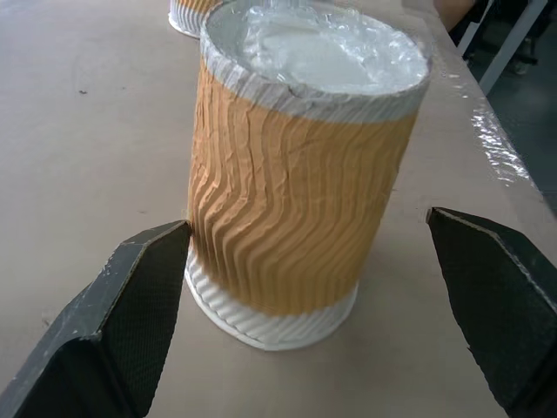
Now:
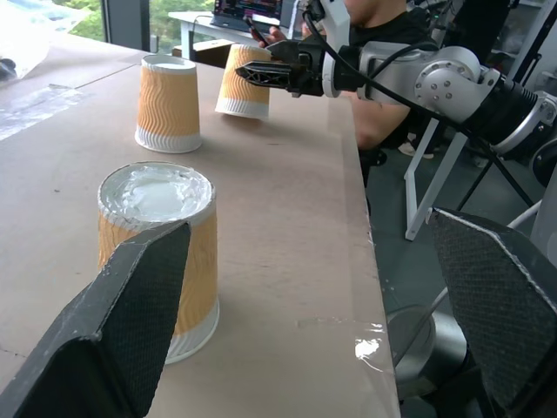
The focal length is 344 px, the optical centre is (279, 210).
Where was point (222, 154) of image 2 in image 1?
hidden
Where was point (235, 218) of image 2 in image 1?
hidden
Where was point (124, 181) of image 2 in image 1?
[239, 26]
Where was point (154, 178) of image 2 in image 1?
[291, 25]
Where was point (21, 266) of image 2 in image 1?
[55, 198]
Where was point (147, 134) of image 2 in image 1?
[189, 14]
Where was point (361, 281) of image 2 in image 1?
[525, 207]
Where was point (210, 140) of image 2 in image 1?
hidden
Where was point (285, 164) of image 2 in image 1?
hidden
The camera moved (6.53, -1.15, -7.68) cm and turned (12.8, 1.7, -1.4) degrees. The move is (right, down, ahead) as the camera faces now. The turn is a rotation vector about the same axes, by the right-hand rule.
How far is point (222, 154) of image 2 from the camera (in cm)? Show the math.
Same point in image 1: hidden, so can't triangulate
Depth ≈ 38.8 cm
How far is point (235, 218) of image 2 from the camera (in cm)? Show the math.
Same point in image 1: hidden, so can't triangulate
Depth ≈ 29.8 cm
